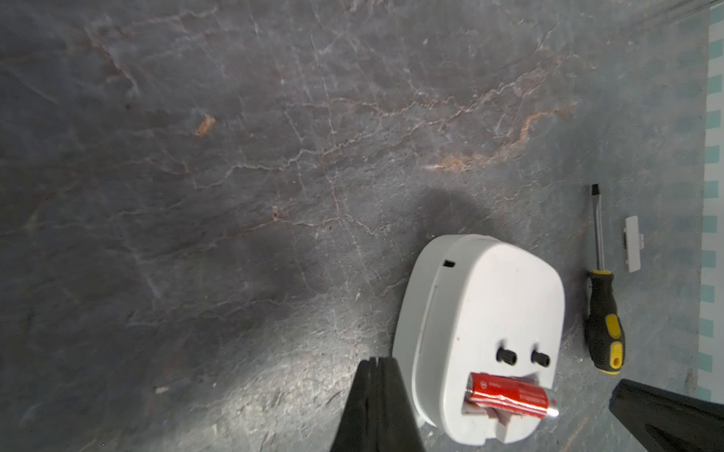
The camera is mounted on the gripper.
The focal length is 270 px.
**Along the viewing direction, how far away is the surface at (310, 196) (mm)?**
approximately 122 mm

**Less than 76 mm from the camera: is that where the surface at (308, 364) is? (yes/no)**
no

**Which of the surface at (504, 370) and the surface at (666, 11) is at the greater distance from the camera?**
the surface at (666, 11)

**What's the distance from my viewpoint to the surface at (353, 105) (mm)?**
approximately 131 mm

